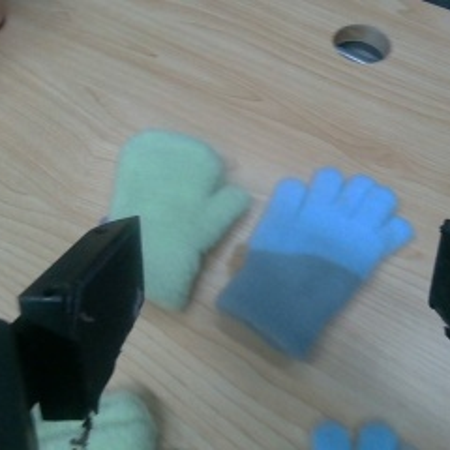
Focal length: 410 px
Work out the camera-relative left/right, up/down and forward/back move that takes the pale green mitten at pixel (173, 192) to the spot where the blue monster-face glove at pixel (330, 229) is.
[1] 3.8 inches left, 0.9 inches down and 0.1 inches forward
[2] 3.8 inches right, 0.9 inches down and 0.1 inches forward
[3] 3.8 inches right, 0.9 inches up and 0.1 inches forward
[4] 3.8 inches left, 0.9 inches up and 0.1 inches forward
2
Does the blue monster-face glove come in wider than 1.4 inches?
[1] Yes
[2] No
1
